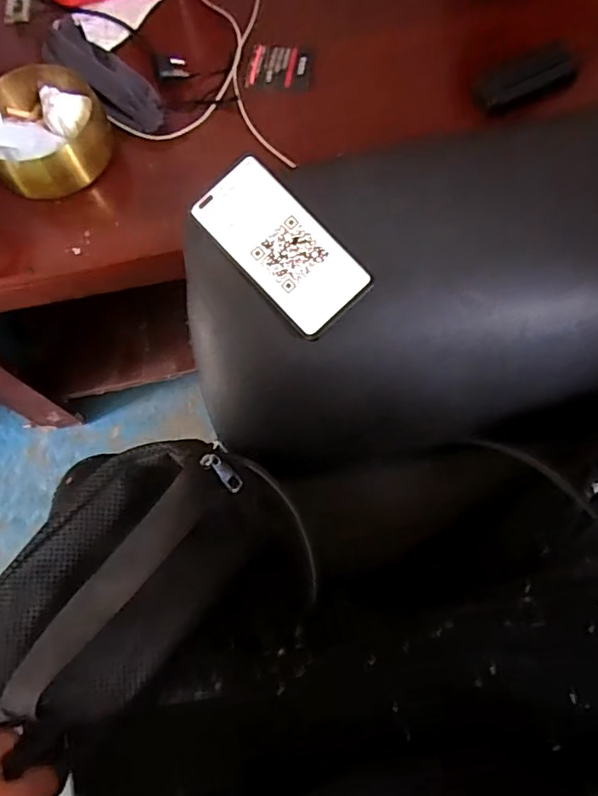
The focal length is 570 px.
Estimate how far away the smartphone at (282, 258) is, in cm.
49.2
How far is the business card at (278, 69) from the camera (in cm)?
66.5
